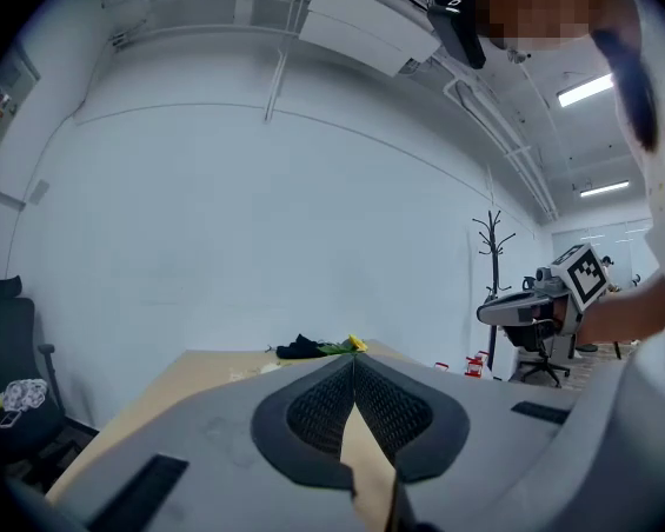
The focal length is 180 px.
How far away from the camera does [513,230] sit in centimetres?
193.1

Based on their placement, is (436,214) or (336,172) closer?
(336,172)

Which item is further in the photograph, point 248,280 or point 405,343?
point 405,343

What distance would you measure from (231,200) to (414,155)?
1388mm

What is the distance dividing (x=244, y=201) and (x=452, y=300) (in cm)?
161.7

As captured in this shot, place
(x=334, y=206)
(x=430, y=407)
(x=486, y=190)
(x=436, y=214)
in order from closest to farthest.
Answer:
(x=430, y=407) → (x=334, y=206) → (x=436, y=214) → (x=486, y=190)

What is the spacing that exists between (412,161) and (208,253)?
59.82 inches

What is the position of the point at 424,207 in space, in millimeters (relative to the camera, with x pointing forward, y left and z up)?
(1222, -697, 453)

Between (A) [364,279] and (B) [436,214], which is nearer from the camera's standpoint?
(A) [364,279]

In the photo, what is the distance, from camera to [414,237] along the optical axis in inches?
45.83

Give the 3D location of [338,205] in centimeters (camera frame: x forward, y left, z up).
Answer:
(98.9, -3.1, 34.8)

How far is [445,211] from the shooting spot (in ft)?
4.31

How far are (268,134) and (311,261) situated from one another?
78.3cm

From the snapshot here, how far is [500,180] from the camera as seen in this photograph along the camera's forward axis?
6.311 ft

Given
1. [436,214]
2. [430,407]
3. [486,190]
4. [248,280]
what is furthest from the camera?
[486,190]

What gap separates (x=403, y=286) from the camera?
1.10m

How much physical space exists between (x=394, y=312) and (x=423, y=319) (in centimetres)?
27.4

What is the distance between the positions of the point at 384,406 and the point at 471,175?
2424 mm

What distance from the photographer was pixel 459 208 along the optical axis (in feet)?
4.58

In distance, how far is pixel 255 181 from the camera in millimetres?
847

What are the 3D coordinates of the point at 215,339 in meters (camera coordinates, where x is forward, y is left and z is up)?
(0.741, 0.559, -0.345)

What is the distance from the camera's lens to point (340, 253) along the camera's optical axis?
97.3 cm

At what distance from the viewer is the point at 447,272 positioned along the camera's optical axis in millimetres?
1263
